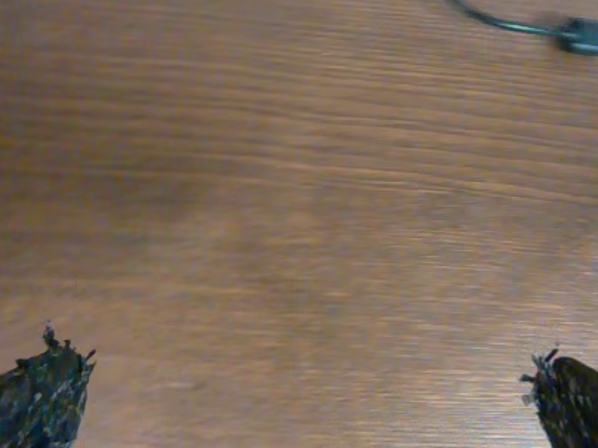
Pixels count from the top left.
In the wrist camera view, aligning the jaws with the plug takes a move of 12 cm to the right and 5 cm up.
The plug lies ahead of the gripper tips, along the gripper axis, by 16 cm.
